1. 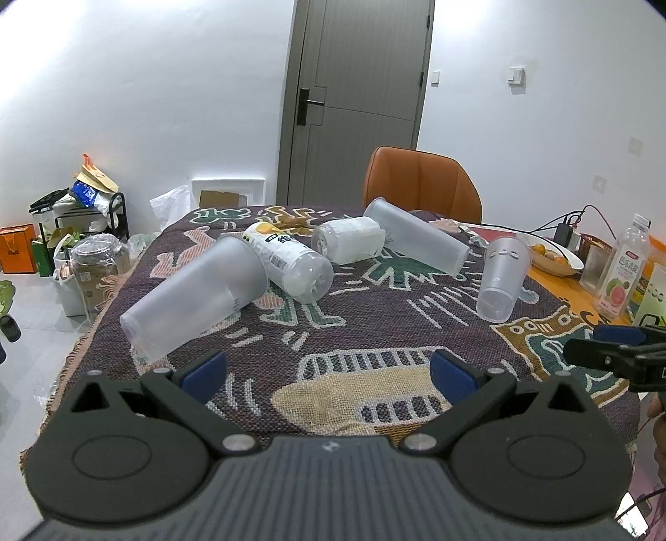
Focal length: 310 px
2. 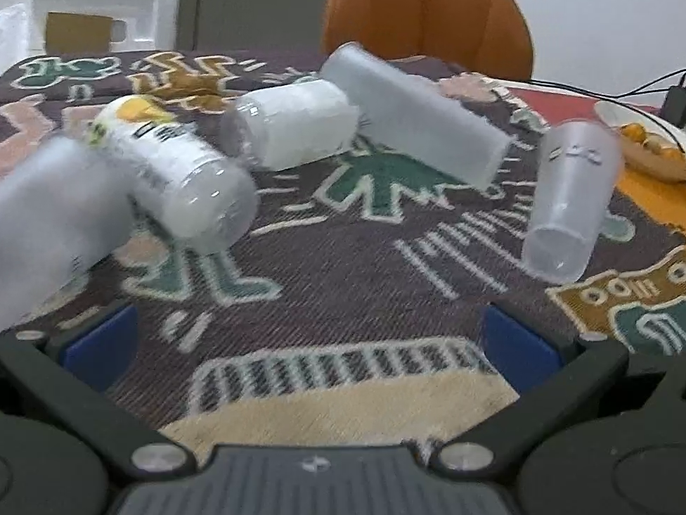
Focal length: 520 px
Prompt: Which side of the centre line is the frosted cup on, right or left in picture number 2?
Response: right

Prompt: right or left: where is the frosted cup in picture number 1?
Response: left

